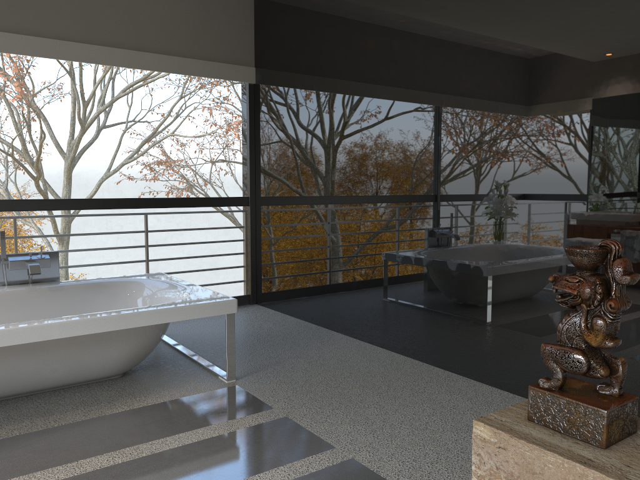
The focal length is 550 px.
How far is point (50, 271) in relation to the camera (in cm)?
399

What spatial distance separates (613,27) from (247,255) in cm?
757

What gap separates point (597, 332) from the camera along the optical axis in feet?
3.41

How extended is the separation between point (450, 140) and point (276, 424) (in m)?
1.96

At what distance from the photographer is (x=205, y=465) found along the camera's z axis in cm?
235

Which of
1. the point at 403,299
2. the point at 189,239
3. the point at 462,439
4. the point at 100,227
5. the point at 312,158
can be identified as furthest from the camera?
the point at 189,239

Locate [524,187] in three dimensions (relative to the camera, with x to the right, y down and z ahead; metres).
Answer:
(1.12, -0.25, 3.03)

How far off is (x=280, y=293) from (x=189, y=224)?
224cm

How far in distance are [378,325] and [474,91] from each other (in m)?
1.78

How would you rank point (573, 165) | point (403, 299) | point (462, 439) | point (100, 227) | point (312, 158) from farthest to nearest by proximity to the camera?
point (100, 227), point (312, 158), point (403, 299), point (573, 165), point (462, 439)

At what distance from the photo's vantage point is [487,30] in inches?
125

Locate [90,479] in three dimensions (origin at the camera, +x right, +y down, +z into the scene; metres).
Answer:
(-0.92, 0.99, 2.23)

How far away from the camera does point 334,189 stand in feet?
14.6

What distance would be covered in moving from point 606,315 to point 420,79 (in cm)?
283

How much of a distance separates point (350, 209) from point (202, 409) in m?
1.94

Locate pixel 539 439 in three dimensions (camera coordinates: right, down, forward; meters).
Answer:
(0.41, 0.39, 1.04)

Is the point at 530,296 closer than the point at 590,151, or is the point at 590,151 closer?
the point at 590,151

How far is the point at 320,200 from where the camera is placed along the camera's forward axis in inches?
181

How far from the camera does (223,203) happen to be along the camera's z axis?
5322mm

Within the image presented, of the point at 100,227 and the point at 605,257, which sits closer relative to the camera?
the point at 605,257

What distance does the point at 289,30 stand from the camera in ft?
15.9

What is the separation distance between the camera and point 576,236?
280cm

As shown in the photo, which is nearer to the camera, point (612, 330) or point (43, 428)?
point (612, 330)
